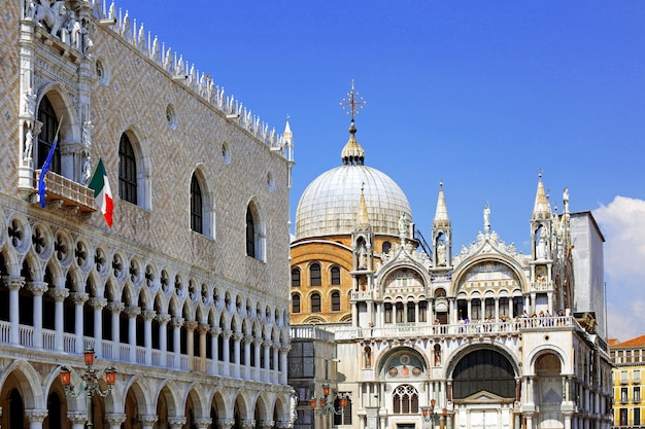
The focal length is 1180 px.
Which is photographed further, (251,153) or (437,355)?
(437,355)

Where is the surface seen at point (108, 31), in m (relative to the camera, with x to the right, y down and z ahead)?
(-5.97, -5.12, 32.97)

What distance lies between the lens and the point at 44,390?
2816cm

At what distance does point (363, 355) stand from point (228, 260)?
50.3ft

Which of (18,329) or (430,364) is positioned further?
(430,364)

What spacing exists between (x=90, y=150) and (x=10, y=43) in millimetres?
4071

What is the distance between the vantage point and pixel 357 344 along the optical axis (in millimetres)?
55125

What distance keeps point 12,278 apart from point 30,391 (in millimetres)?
2796

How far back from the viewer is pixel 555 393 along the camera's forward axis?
52625 millimetres

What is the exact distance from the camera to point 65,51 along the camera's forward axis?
29.8m

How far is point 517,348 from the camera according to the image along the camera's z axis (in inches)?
2076

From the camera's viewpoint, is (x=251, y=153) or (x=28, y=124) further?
(x=251, y=153)

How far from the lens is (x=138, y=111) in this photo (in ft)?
114

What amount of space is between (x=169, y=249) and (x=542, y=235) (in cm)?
2310

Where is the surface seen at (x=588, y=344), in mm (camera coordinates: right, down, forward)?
(13054, 6363, 57844)

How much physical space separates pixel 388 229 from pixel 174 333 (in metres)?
31.2

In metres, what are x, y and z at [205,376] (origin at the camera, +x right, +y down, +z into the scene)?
(-3.80, 5.26, 38.38)

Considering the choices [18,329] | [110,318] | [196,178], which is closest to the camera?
[18,329]

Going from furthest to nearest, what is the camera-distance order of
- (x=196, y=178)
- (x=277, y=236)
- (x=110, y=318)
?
(x=277, y=236)
(x=196, y=178)
(x=110, y=318)

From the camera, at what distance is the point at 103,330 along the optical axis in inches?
1312

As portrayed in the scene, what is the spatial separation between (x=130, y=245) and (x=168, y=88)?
20.2 ft

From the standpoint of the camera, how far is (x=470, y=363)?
54.1 meters

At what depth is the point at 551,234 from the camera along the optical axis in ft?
186
